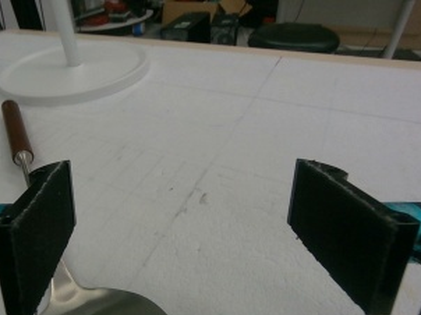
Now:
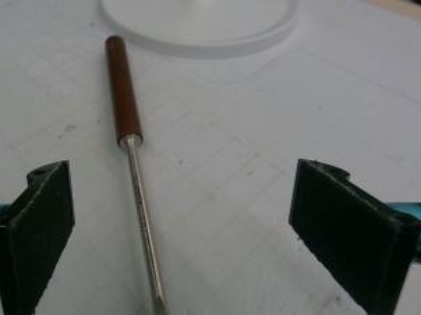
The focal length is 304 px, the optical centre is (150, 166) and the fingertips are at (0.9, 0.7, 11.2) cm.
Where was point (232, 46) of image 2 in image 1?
[100, 88]
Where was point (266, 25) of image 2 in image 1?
[125, 71]
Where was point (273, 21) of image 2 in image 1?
[131, 67]
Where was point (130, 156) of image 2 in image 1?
[24, 167]
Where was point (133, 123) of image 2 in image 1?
[24, 144]
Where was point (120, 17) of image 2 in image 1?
[14, 89]
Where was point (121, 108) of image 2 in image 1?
[15, 138]
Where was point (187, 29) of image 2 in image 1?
[68, 85]
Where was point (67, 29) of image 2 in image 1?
out of view
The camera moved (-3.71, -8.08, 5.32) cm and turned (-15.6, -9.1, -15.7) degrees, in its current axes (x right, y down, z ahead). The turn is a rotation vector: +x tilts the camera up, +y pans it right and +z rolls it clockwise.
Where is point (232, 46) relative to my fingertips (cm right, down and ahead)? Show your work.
Match in image 1: (100, 88)
Lens distortion: small
With the camera's turn undone = (100, 88) rotated by (15.6, 9.1, 15.7) degrees = (183, -13)
Disparity in y = -13 − 46 = -59 px
Pixels from centre = -13 − 166 = -179 px
Depth = (focal length × move down − pixels from centre × move ahead) ÷ disparity = (304 × (-8.08) − (-179) × 5.32) ÷ (-59) = (-2456.32 − (-952.28)) ÷ (-59) = -1504.04 ÷ (-59) = 25.5 cm
Right of the camera = (x − centre x) × depth ÷ focal length = (232 − 150) × 25.5 ÷ 304 = 6.9 cm
Down from the camera = (y − centre y) × depth ÷ focal length = (46 − 166) × 25.5 ÷ 304 = -10.1 cm
From the fingertips = (right, down, depth) − fingertips = (6.9, -10.1, 25.5) − (0.9, 0.7, 11.2) = (6.0, -10.8, 14.3) cm
If I closed now, would that point be between the fingertips? no
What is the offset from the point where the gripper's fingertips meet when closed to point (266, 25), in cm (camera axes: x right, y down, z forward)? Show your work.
Match in image 1: (125, 71)
Lens distortion: small
With the camera's turn undone = (125, 71) rotated by (15.6, 9.1, 15.7) degrees = (216, -28)
Disparity in y = -28 − 25 = -53 px
Pixels from centre = -28 − 166 = -194 px
Depth = (focal length × move down − pixels from centre × move ahead) ÷ disparity = (304 × (-8.08) − (-194) × 5.32) ÷ (-53) = (-2456.32 − (-1032.08)) ÷ (-53) = -1424.24 ÷ (-53) = 26.9 cm
Right of the camera = (x − centre x) × depth ÷ focal length = (266 − 150) × 26.9 ÷ 304 = 10.3 cm
Down from the camera = (y − centre y) × depth ÷ focal length = (25 − 166) × 26.9 ÷ 304 = -12.5 cm
From the fingertips = (right, down, depth) − fingertips = (10.3, -12.5, 26.9) − (0.9, 0.7, 11.2) = (9.4, -13.2, 15.7) cm
If I closed now, would that point be between the fingertips? no
